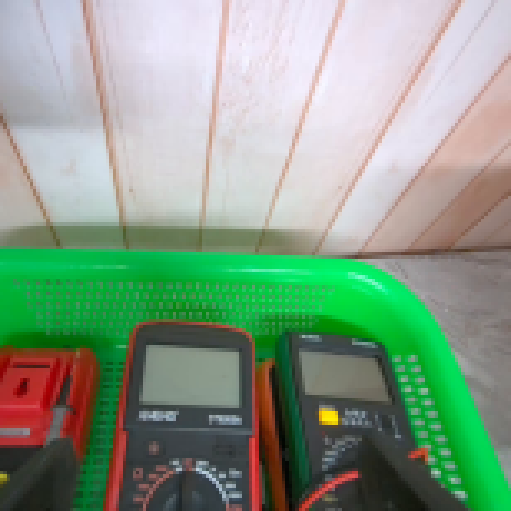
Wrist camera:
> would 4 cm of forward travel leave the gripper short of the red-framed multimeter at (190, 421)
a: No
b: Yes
b
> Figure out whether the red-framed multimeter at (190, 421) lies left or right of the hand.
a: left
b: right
a
